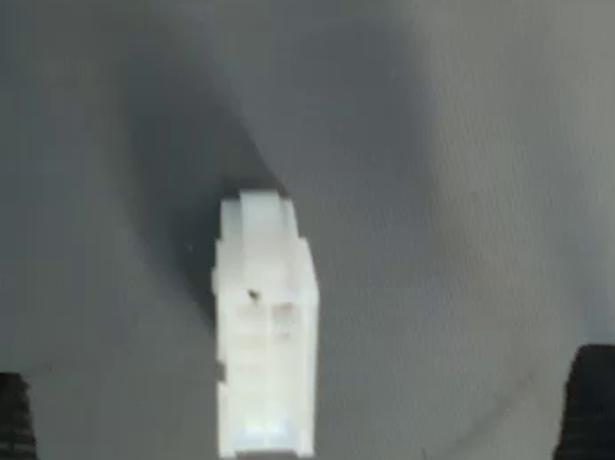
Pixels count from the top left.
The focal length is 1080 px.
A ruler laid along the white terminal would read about 33 mm.
